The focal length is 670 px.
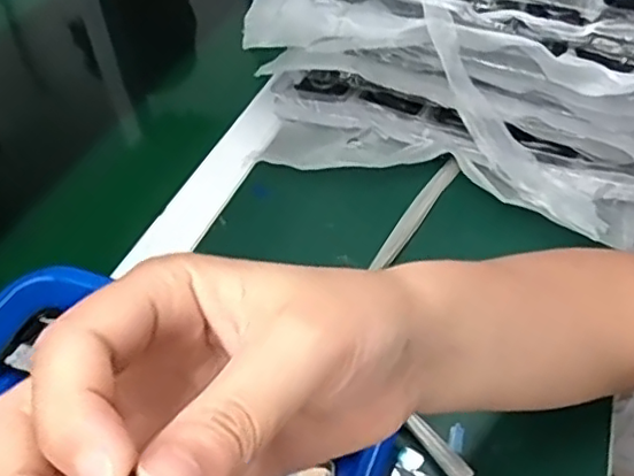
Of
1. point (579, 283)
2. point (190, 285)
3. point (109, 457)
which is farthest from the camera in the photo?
point (579, 283)

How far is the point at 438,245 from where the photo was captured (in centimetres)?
49.1

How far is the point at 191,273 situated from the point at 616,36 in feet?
1.076

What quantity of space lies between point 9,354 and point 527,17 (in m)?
0.371

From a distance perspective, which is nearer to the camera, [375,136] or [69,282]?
[69,282]

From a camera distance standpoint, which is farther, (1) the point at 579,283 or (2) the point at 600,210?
(2) the point at 600,210

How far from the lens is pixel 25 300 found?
417mm

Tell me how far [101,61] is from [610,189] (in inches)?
31.89

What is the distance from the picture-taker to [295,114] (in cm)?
55.9

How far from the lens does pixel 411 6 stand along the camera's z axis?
0.441 meters

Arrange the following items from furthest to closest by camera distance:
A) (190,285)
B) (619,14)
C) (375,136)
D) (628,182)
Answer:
1. (375,136)
2. (628,182)
3. (619,14)
4. (190,285)

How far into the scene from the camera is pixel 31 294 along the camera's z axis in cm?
41.8

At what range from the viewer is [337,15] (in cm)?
45.7

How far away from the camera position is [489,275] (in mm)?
270

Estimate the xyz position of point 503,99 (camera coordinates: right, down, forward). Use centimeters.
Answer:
(13.6, -10.1, 46.7)

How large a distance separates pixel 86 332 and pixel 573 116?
1.276 feet

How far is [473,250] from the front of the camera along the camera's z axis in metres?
0.485

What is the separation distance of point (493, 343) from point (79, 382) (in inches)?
6.25

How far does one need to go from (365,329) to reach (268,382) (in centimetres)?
3.6

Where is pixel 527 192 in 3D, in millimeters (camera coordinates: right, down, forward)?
(146, -31, 447)

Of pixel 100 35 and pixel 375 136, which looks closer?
pixel 375 136

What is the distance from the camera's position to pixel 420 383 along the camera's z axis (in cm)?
22.7

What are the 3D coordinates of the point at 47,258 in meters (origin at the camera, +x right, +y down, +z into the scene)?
(-0.415, 0.028, 1.124)
